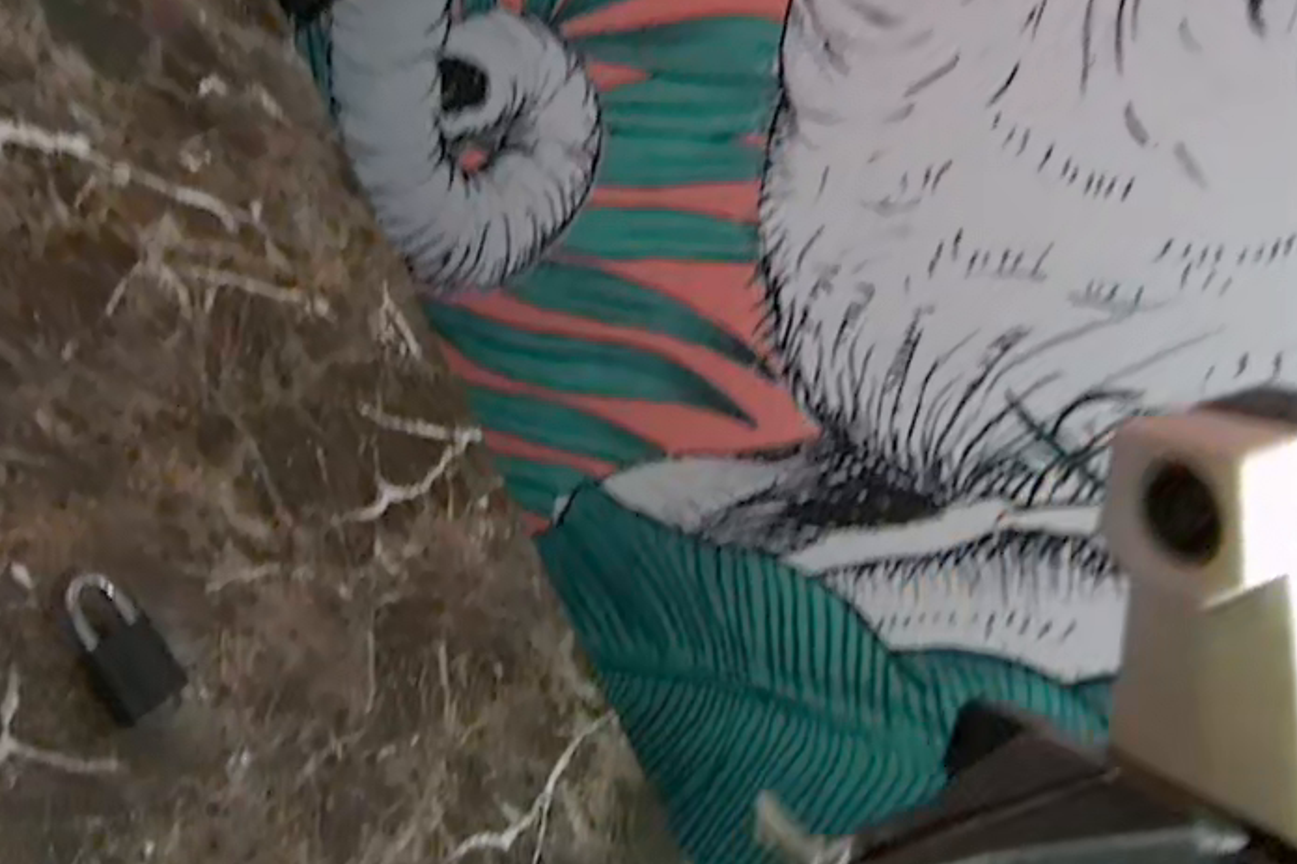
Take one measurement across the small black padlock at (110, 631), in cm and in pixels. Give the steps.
True size ≈ 5.5 cm
Opposite edges: (78, 575), (157, 711)
Size in pixels = √((157 − 78)² + (711 − 575)²) = 157 px
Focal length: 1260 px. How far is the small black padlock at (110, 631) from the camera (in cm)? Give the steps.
Depth = focal length × true size ÷ size in pixels = 1260 × 5.5 ÷ 157 = 44.1 cm
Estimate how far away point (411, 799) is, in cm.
54.7
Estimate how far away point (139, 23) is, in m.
0.634
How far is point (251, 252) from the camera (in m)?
0.629
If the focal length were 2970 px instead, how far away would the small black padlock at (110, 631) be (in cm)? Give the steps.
Depth = focal length × true size ÷ size in pixels = 2970 × 5.5 ÷ 157 = 104.0 cm
